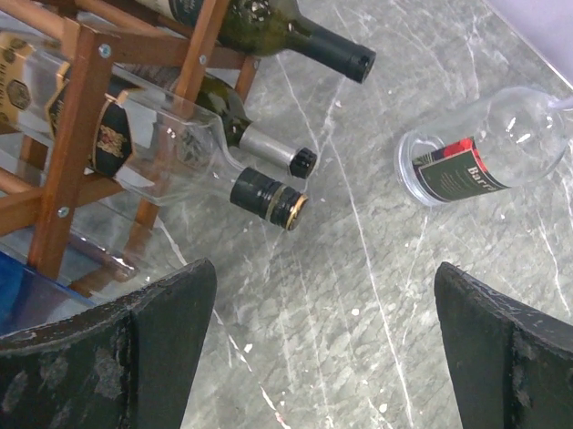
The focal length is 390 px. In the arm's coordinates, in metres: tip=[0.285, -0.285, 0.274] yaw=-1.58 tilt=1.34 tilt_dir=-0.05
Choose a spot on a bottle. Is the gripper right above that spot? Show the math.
Bottle: pixel (267, 27)
Going straight down, the gripper lands at: (283, 354)
Offset right in the picture ≈ -0.042 m
Offset up in the picture ≈ 0.243 m
Picture right, in the arm's axes = (cos(yaw), sin(yaw)) = (cos(-1.58), sin(-1.58)) = (-0.009, -1.000)
Picture up, in the arm's axes = (-sin(yaw), cos(yaw)) = (1.000, -0.009)
Move = offset right × picture right + offset up × picture up = -0.042 × (-0.009, -1.000) + 0.243 × (1.000, -0.009) = (0.243, 0.040) m
Target = tip + move = (0.285, -0.285) + (0.243, 0.040) = (0.528, -0.245) m
Length of the move = √(0.243² + 0.040²) = 0.246 m
Lined up (within 0.02 m)? 0.246 ≥ 0.02, so no
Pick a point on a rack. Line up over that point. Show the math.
Rack: pixel (135, 43)
Going straight down, the gripper lands at: (283, 354)
Offset right in the picture ≈ -0.118 m
Offset up in the picture ≈ 0.159 m
Picture right, in the arm's axes = (cos(yaw), sin(yaw)) = (cos(-1.58), sin(-1.58)) = (-0.009, -1.000)
Picture up, in the arm's axes = (-sin(yaw), cos(yaw)) = (1.000, -0.009)
Move = offset right × picture right + offset up × picture up = -0.118 × (-0.009, -1.000) + 0.159 × (1.000, -0.009) = (0.160, 0.117) m
Target = tip + move = (0.285, -0.285) + (0.160, 0.117) = (0.445, -0.168) m
Length of the move = √(0.160² + 0.117²) = 0.198 m
Lined up already (within 0.02 m)? 0.198 ≥ 0.02, so no
